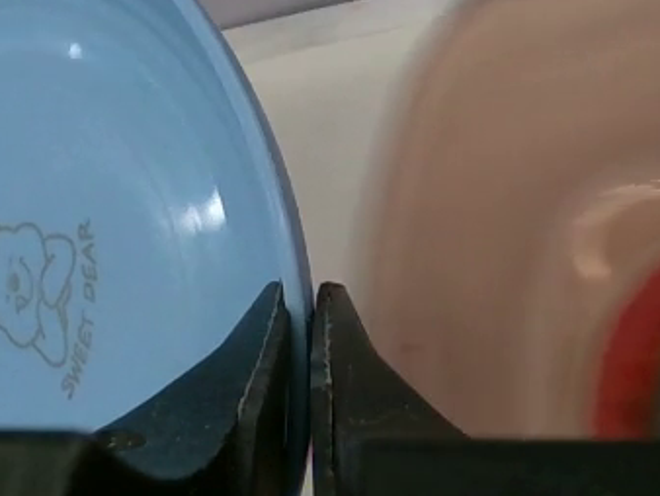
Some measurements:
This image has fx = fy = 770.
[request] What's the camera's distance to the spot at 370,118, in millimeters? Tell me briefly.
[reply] From where the picture was taken, the spot at 370,118 is about 499 mm away.
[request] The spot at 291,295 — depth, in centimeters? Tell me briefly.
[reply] The spot at 291,295 sits 13.2 cm from the camera.
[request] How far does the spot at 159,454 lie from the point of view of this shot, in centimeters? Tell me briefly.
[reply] In this image, the depth of the spot at 159,454 is roughly 7.2 cm.
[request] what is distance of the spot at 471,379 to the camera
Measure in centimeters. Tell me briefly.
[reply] From the lens, the spot at 471,379 is about 40.4 cm away.
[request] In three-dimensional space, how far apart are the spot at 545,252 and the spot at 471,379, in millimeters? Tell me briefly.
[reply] The real-world distance between the spot at 545,252 and the spot at 471,379 is approximately 79 mm.
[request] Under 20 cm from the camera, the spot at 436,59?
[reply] no
